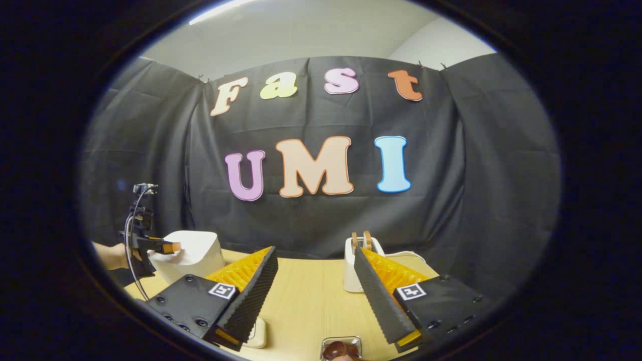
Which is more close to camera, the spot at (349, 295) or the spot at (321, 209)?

The spot at (349, 295) is closest.

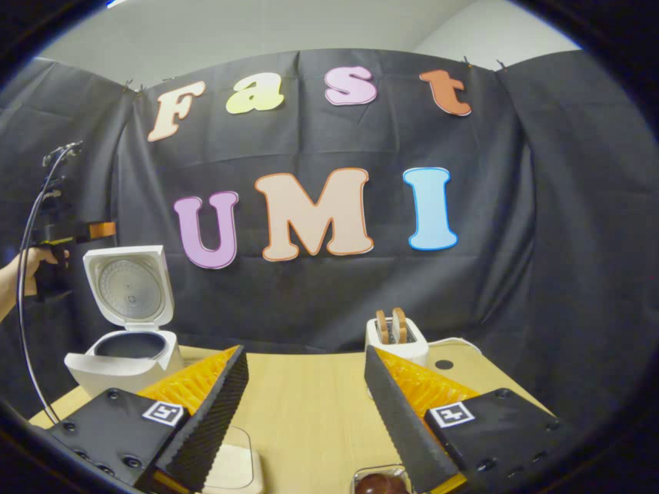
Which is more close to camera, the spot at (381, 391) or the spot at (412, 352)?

The spot at (381, 391) is closest.

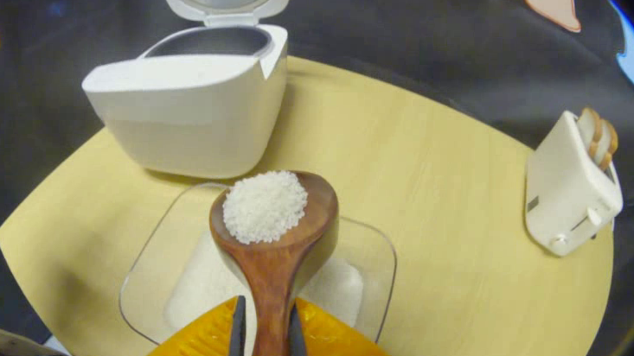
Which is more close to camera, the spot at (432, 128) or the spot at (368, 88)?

The spot at (432, 128) is closest.

